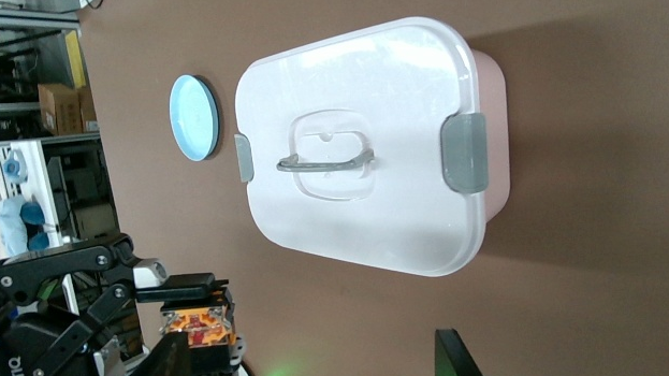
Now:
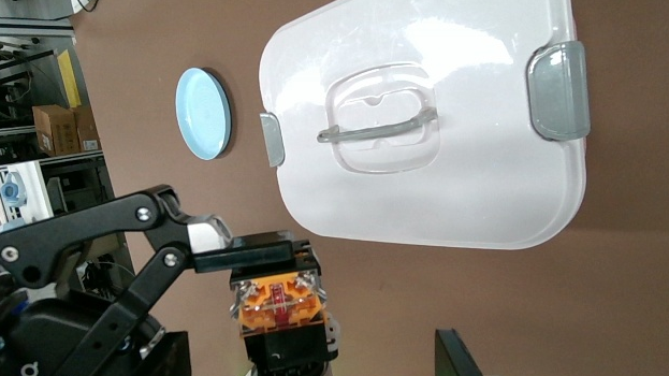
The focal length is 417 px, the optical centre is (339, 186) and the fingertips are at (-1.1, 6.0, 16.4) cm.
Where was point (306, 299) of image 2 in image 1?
[215, 326]
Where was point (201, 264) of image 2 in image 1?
[141, 297]
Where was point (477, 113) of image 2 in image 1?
[403, 160]
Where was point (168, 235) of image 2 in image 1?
[119, 274]
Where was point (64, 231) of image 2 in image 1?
[45, 268]
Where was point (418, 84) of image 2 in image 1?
[361, 128]
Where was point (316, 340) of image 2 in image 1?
[220, 356]
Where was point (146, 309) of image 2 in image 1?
[100, 325]
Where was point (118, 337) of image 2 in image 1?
[78, 344]
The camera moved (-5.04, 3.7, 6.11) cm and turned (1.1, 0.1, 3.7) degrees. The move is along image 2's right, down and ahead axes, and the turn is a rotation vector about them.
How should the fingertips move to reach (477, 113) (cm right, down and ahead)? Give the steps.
Same point in image 1: (403, 160)
Lens distortion: small
Corrected for the turn = (403, 160) rotated by (-1.1, -0.1, -3.7) degrees = (401, 164)
Disparity in x = 401 − 477 = -76 px
Pixels from centre = 401 − 339 = 62 px
Depth = (focal length × move right − pixels from centre × move ahead) / disparity = (417 × (-5.04) − 62 × 6.11) / (-76) = (-2101.68 − 378.82) / (-76) = -2480.5 / (-76) = 32.6 cm
Right of the camera = (x − centre x) × depth / focal length = (477 − 339) × 32.6 / 417 = 10.8 cm
Down from the camera = (y − centre y) × depth / focal length = (113 − 186) × 32.6 / 417 = -5.7 cm
Offset = (right, down, depth) − fingertips = (10.8, -5.7, 32.6) − (-1.1, 6.0, 16.4) = (11.9, -11.7, 16.2) cm
Between the fingers? no
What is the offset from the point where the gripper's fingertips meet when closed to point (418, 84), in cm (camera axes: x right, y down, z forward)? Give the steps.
Same point in image 1: (361, 128)
Lens distortion: small
Corrected for the turn = (361, 128) rotated by (-1.1, -0.1, -3.7) degrees = (357, 135)
Disparity in x = 357 − 418 = -61 px
Pixels from centre = 357 − 339 = 18 px
Depth = (focal length × move right − pixels from centre × move ahead) / disparity = (417 × (-5.04) − 18 × 6.11) / (-61) = (-2101.68 − 109.98) / (-61) = -2211.66 / (-61) = 36.3 cm
Right of the camera = (x − centre x) × depth / focal length = (418 − 339) × 36.3 / 417 = 6.9 cm
Down from the camera = (y − centre y) × depth / focal length = (84 − 186) × 36.3 / 417 = -8.9 cm
Offset = (right, down, depth) − fingertips = (6.9, -8.9, 36.3) − (-1.1, 6.0, 16.4) = (8.0, -14.9, 19.9) cm
Between the fingers? no
